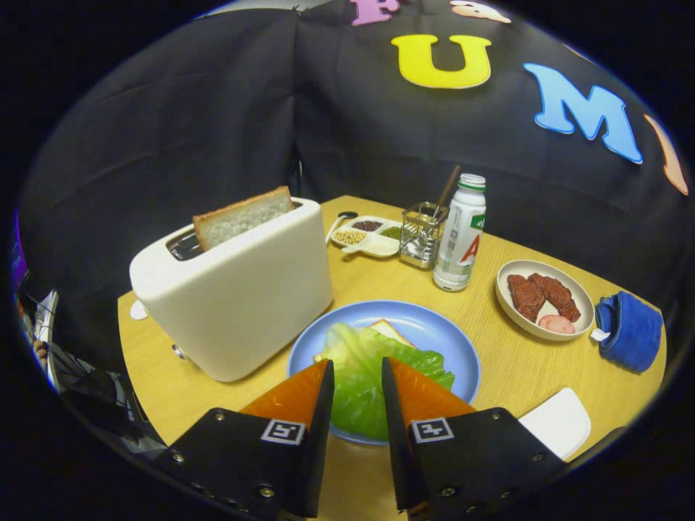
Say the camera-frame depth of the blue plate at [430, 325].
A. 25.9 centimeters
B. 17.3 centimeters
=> A
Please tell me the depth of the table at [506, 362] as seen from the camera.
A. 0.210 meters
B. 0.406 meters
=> A
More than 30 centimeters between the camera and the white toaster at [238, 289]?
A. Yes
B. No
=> B
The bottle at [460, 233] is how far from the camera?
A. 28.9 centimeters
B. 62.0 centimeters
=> A
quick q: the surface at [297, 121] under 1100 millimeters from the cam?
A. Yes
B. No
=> A
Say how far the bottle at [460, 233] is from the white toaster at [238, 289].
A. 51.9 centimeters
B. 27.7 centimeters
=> B
